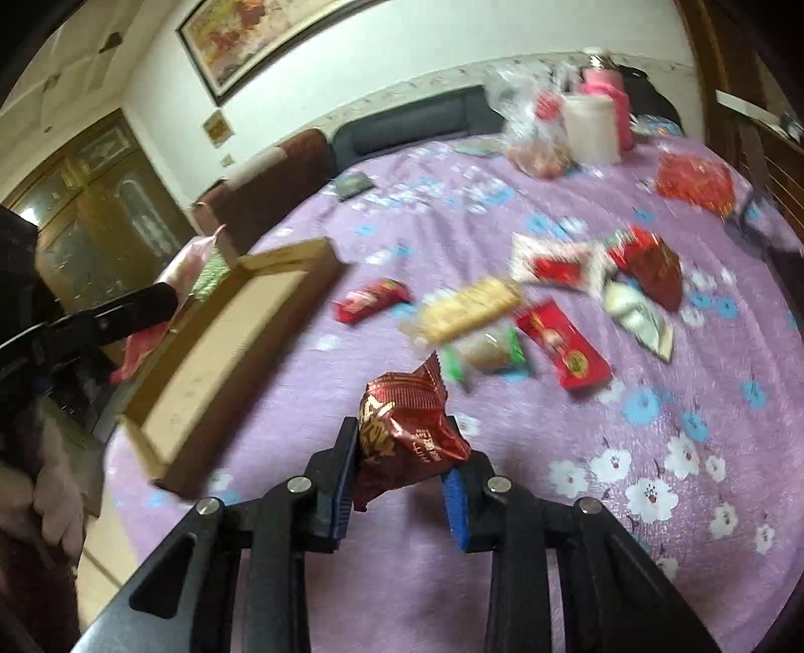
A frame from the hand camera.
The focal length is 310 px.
Input: Point to a dark red crinkled snack bag, then give the depth in centimetres.
Output: [406, 432], 8.9 cm
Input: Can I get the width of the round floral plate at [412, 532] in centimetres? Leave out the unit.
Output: no round floral plate visible
Input: Give the pixel coordinates of a small red packet.
Output: [372, 299]
Input: Give the pixel coordinates of a yellow biscuit pack.
Output: [469, 308]
